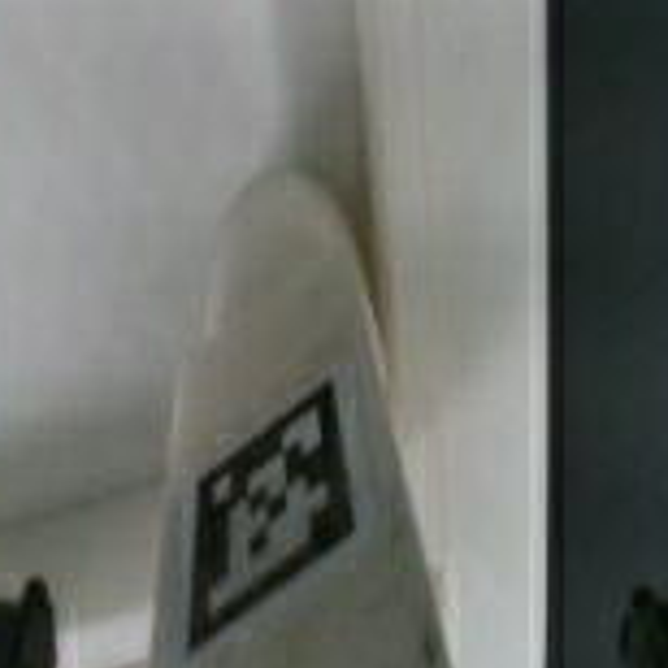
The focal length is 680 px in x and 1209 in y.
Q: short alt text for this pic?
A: Pale round-ended part with a black-and-white square marker
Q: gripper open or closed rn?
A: It looks open, with the dark fingertips far apart at the bottom left and right.
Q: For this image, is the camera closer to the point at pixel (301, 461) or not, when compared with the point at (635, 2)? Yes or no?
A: Yes
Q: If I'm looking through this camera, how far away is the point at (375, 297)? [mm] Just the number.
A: 132
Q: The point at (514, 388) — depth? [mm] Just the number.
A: 128
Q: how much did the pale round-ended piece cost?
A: can't tell from the photo
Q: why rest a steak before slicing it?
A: Resting helps the meat hold on to its juices instead of losing them when it's cut.
